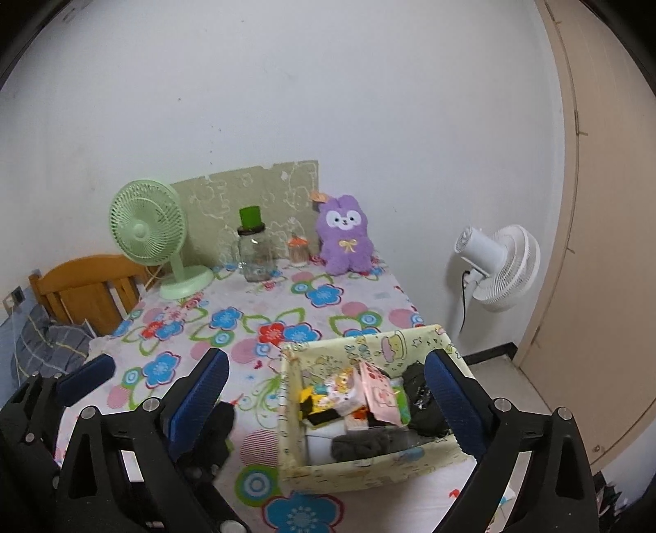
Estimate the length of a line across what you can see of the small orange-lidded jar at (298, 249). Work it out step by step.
Actual size ~ 8.5 cm
Edges: (296, 234), (301, 264)
Size in the image = sqrt((301 - 296)**2 + (264 - 234)**2) = 30 px
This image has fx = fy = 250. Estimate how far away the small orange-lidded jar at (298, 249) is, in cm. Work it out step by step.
Distance = focal length * actual size / size in the image = 250 * 8.5 / 30 = 70.8 cm
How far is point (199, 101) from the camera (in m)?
0.514
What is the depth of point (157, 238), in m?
0.473
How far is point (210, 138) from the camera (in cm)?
57.6
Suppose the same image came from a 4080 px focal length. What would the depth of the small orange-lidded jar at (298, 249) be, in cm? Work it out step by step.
Distance = focal length * actual size / size in the image = 4080 * 8.5 / 30 = 1156.0 cm
